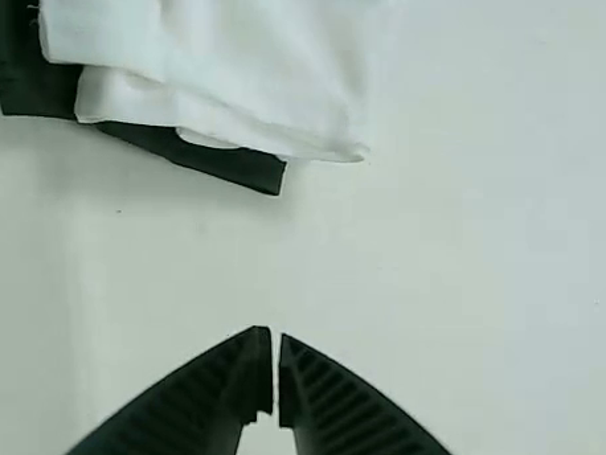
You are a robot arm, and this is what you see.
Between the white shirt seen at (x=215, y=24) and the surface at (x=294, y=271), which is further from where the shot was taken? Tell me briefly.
Probably the surface at (x=294, y=271).
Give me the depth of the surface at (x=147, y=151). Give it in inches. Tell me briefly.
About 10.0 inches from the camera.
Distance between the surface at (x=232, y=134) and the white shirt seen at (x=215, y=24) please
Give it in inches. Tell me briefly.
Looks like 1.7 inches.
